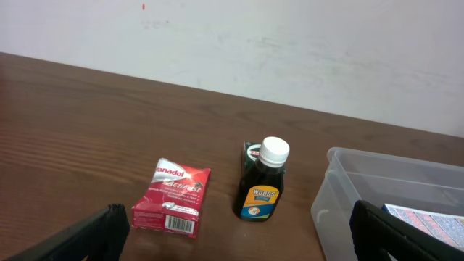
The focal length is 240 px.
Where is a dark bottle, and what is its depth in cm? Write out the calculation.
Position in the image: (262, 182)
Edge pixels: (245, 171), (283, 189)
Size in the image = √((283 − 245)² + (189 − 171)²) = 42 px
Physical size ≈ 4.8 cm
Depth = focal length × physical size / size in the image = 240 × 4.8 / 42 = 27.4 cm
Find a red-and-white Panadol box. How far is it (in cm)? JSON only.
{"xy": [167, 209], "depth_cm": 24.6}
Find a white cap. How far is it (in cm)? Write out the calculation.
Position in the image: (274, 149)
Edge pixels: (269, 166), (278, 138)
Size in the image = √((278 − 269)² + (166 − 138)²) = 29 px
Physical size ≈ 3.2 cm
Depth = focal length × physical size / size in the image = 240 × 3.2 / 29 = 26.5 cm
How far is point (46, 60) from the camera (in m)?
0.568
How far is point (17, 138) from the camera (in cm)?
33.7
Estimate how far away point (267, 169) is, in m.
0.253
